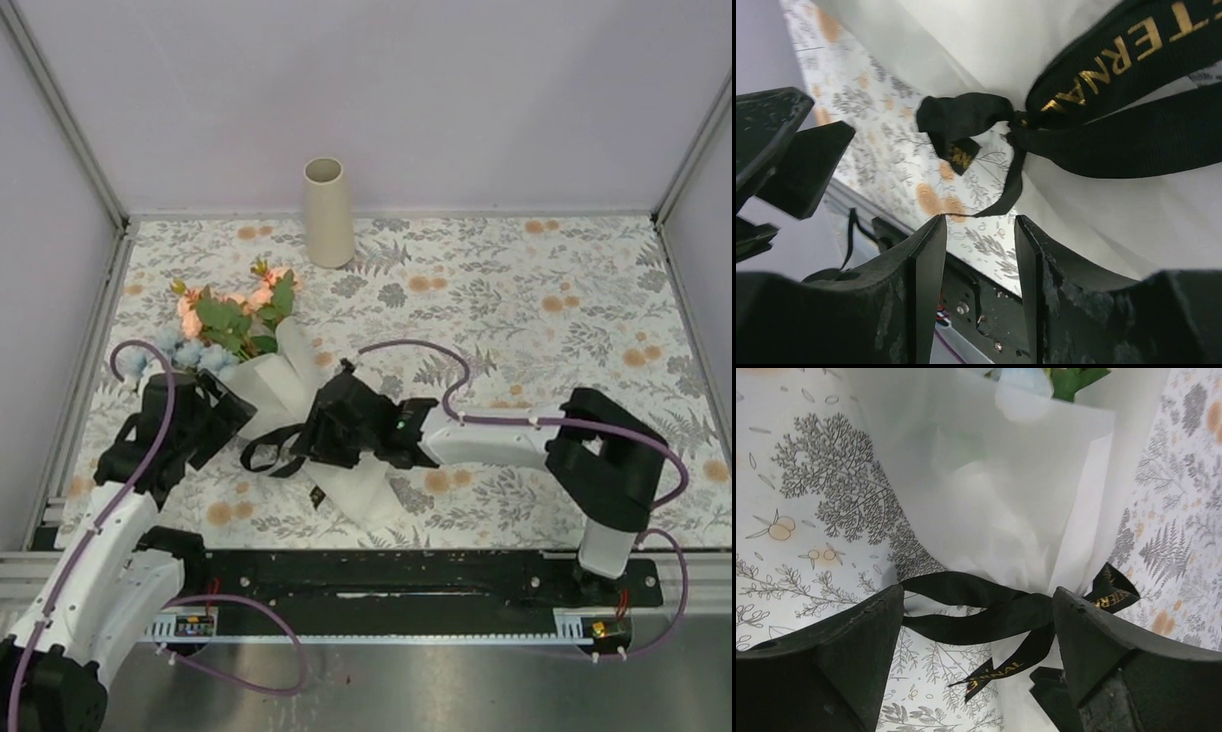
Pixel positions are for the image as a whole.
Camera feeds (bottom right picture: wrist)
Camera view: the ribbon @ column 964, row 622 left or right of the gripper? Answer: Left
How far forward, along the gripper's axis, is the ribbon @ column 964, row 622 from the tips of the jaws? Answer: 23 mm
